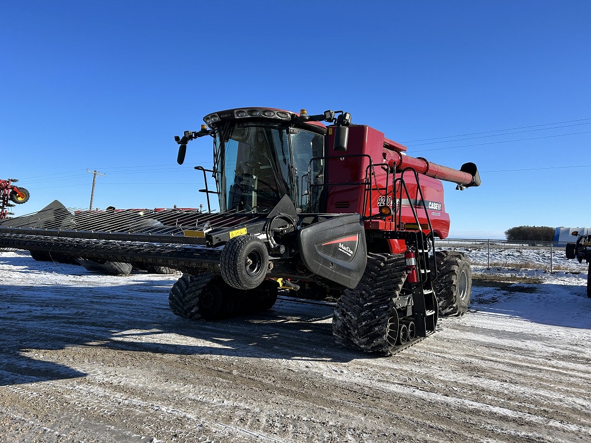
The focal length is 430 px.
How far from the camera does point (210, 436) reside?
2.97 metres

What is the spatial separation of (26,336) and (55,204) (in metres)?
1.80

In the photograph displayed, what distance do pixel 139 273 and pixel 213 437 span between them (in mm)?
13716

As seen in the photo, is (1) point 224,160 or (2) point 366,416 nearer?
(2) point 366,416

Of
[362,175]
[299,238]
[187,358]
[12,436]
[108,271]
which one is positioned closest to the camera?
[12,436]

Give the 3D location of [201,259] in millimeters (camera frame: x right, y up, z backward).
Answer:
(-912, -367, -4125)

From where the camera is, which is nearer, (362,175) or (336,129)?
(336,129)

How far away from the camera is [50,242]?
4.94 m

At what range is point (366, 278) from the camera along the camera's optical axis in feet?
16.8

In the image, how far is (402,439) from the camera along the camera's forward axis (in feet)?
9.92

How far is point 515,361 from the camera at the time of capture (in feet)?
16.7

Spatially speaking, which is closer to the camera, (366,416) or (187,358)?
(366,416)

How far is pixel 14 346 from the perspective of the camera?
202 inches

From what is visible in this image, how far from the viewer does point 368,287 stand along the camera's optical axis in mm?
5059

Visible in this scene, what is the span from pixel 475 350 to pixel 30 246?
5.66 meters

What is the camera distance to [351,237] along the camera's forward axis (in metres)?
4.75

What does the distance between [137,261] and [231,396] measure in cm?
178

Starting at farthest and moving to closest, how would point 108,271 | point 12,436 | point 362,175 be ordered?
point 108,271 → point 362,175 → point 12,436

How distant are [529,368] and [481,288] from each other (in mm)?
8842

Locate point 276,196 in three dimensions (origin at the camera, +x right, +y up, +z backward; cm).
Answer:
(-26, 35, -579)

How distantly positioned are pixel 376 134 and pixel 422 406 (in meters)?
3.79

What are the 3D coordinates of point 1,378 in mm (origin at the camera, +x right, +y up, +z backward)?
(-2769, -1477, -4008)

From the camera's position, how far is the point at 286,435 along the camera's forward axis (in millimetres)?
3027
